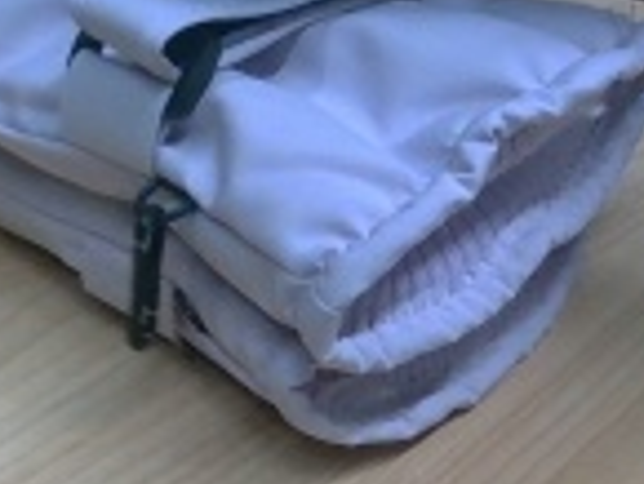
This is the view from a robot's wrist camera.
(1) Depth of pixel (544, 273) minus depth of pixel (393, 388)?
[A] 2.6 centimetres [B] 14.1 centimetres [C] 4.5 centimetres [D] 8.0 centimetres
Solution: [C]
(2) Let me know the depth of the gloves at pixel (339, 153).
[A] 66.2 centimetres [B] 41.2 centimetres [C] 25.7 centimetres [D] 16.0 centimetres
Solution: [D]
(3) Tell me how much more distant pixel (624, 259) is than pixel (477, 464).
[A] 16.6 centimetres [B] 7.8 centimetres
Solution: [B]
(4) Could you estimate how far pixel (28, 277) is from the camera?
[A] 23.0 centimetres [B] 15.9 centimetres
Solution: [A]
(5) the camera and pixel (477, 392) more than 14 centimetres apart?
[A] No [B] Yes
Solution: [B]
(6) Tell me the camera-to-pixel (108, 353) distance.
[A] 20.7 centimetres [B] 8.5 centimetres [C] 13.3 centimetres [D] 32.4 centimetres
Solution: [A]
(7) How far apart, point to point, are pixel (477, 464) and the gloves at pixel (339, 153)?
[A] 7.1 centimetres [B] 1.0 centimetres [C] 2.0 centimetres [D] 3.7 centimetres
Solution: [A]
